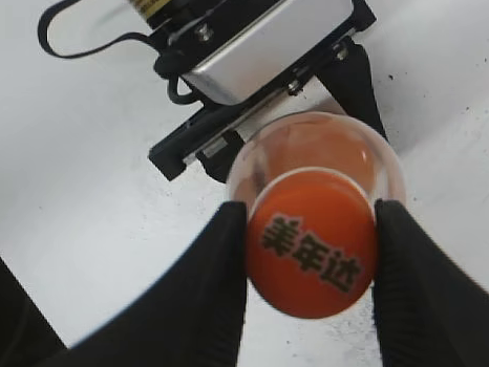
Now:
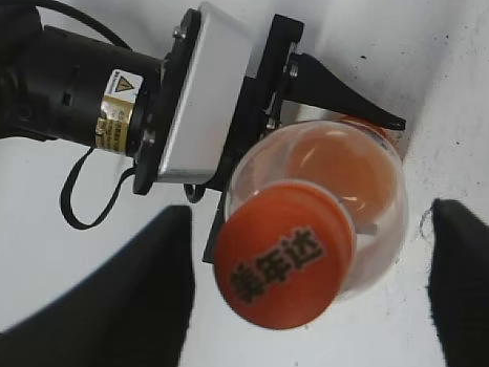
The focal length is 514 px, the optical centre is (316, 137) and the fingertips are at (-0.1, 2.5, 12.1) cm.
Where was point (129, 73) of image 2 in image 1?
out of view
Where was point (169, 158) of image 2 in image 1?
[212, 65]
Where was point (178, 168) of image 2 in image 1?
[214, 79]
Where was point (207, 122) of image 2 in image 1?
[265, 57]
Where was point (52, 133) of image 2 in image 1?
out of view
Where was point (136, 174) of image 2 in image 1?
[161, 53]
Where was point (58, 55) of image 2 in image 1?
out of view
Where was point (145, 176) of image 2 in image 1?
[176, 64]
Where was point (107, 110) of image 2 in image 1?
out of view
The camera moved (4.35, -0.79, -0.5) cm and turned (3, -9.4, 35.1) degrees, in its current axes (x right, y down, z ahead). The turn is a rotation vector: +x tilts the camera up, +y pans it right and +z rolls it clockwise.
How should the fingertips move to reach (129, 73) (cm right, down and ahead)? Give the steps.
Same point in image 1: out of view, so can't triangulate
Depth ≈ 25.9 cm
Right of the camera = (x - centre x) × depth / focal length = (129 - 316) × 25.9 / 514 = -9.4 cm
Down from the camera = (y - centre y) × depth / focal length = (73 - 137) × 25.9 / 514 = -3.2 cm
From the fingertips = (right, down, depth) - fingertips = (-9.4, -3.2, 25.9) - (-0.1, 2.5, 12.1) = (-9.3, -5.7, 13.8) cm
Would the fingertips close on that exact spot? no
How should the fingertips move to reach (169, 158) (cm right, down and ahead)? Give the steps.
Same point in image 1: (212, 65)
Lens distortion: small
With the camera's turn undone = (212, 65) rotated by (-3, 9.4, -35.1) degrees = (279, 138)
Disparity in x = 279 - 169 = 110 px
Pixels from centre = 279 - 316 = -37 px
Depth = (focal length × move right - pixels from centre × move ahead) / disparity = (514 × 4.35 - (-37) × (-0.5)) / 110 = (2235.9 - 18.5) / 110 = 2217.4 / 110 = 20.2 cm
Right of the camera = (x - centre x) × depth / focal length = (169 - 316) × 20.2 / 514 = -5.8 cm
Down from the camera = (y - centre y) × depth / focal length = (158 - 137) × 20.2 / 514 = 0.8 cm
From the fingertips = (right, down, depth) - fingertips = (-5.8, 0.8, 20.2) - (-0.1, 2.5, 12.1) = (-5.7, -1.7, 8.1) cm
Would the fingertips close on that exact spot? no
